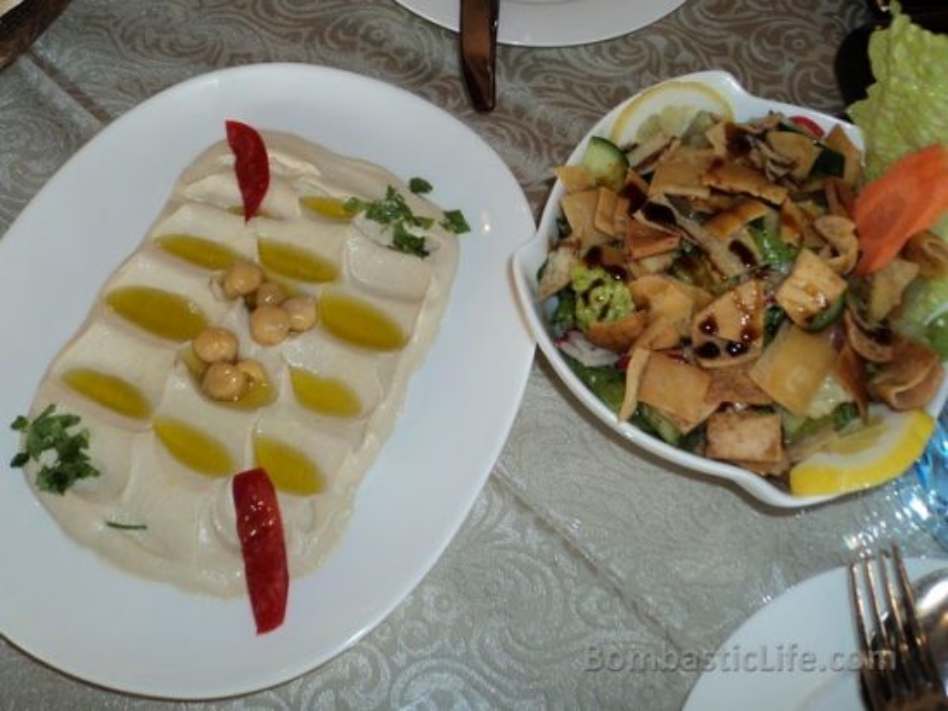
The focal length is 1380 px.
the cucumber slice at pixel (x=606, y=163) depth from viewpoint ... 51.3 centimetres.
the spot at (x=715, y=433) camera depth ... 47.3 centimetres.
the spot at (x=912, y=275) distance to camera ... 49.3 centimetres.
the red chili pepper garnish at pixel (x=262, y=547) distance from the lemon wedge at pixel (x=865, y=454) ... 20.8 centimetres.
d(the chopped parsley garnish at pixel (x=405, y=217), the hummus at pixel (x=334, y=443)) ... 9.9 centimetres.
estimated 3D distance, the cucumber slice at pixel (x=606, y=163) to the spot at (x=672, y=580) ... 15.6 centimetres.
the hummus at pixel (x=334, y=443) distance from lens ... 49.3 centimetres.
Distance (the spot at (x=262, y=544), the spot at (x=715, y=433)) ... 16.0 centimetres.
